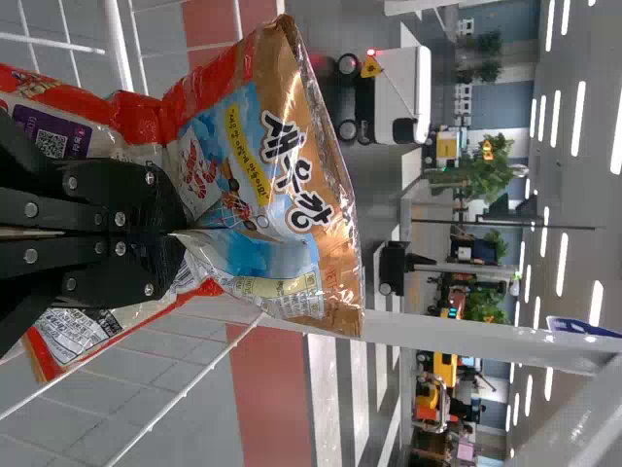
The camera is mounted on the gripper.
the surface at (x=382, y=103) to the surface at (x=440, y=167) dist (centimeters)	496.6
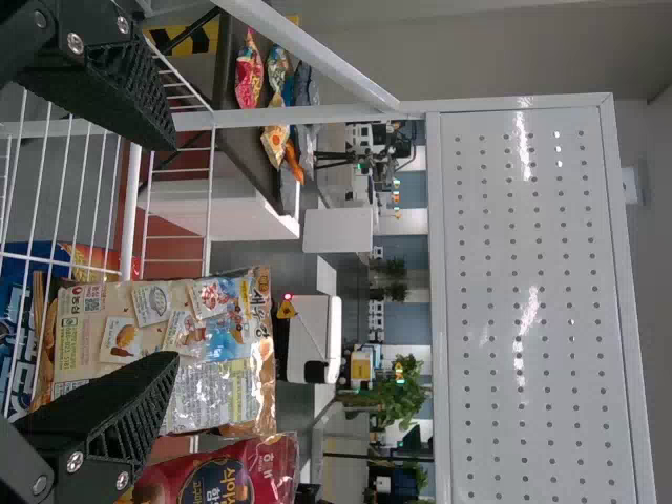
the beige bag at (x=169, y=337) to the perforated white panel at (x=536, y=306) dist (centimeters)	35.0
